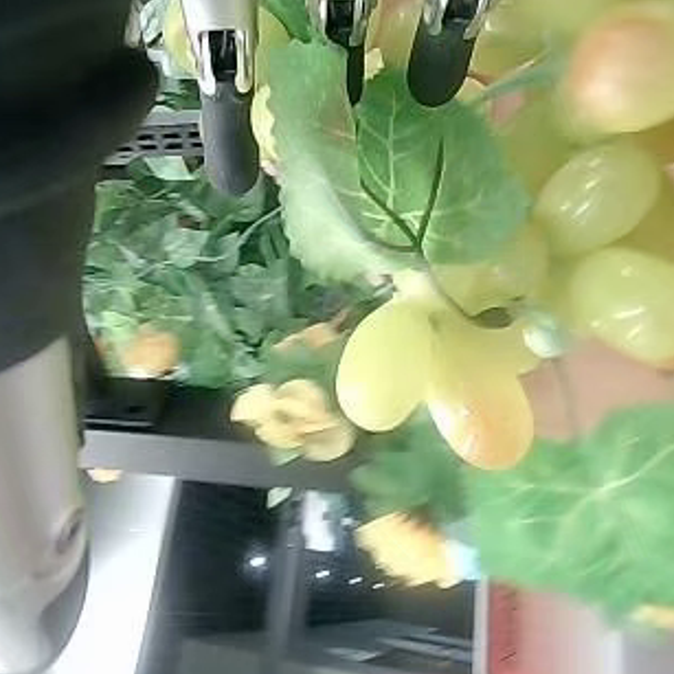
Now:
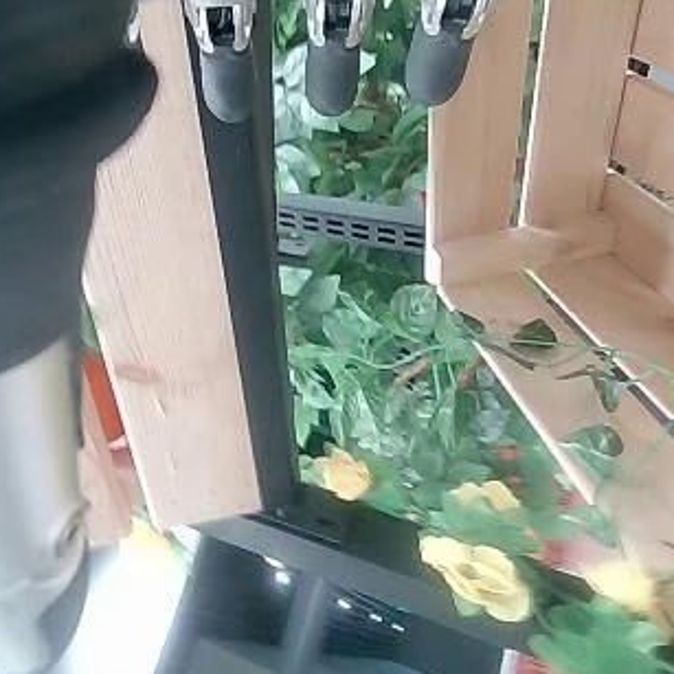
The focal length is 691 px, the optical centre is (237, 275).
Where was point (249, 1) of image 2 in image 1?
moved
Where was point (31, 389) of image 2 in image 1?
on the gripper
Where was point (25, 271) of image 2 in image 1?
on the gripper
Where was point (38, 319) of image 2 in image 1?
on the gripper
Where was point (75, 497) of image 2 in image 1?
on the gripper
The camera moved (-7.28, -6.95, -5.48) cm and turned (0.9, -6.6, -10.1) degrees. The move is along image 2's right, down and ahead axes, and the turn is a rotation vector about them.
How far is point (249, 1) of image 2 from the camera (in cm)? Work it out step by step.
Same point in image 1: it moved, so can't triangulate
Depth: about 15.1 cm
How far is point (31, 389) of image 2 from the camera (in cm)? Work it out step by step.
Same point in image 1: it moves with the camera, so can't triangulate
Depth: about 7.0 cm
